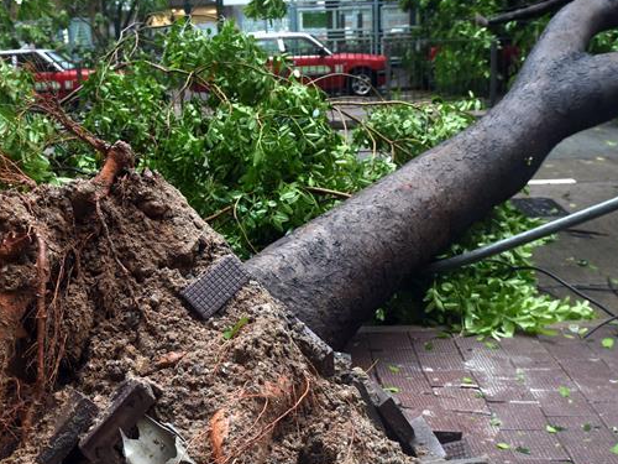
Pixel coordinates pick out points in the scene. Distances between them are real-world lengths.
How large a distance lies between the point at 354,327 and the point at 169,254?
1.43 m

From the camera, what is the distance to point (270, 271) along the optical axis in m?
4.06

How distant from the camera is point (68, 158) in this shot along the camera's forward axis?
5.45m

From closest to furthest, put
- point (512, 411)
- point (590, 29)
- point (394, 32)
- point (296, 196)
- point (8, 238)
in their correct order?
point (8, 238) → point (512, 411) → point (296, 196) → point (590, 29) → point (394, 32)

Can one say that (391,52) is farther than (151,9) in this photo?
Yes

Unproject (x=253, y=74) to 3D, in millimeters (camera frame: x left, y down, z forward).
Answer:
(399, -1132, 5859)

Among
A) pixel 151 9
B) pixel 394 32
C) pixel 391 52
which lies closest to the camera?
pixel 151 9

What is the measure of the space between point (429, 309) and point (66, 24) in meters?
7.79

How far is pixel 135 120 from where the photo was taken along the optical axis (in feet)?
17.8

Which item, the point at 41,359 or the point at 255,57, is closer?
the point at 41,359

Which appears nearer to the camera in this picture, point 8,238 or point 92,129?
point 8,238

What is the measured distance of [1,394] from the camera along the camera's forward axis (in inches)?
109

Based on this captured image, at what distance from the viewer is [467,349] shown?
4.99 metres

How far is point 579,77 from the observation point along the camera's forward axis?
6272 mm

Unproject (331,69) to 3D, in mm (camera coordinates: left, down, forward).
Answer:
(-350, -2519, 12696)

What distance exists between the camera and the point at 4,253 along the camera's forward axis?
2708 millimetres

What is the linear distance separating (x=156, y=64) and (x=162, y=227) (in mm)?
2808

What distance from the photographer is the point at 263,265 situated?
408 cm

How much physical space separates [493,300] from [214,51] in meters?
2.66

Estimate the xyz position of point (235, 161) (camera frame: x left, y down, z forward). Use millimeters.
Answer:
(490, -467, 5365)

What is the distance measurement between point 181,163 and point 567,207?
4.31 metres

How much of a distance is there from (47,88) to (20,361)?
7.96ft

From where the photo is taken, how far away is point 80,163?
17.2 feet
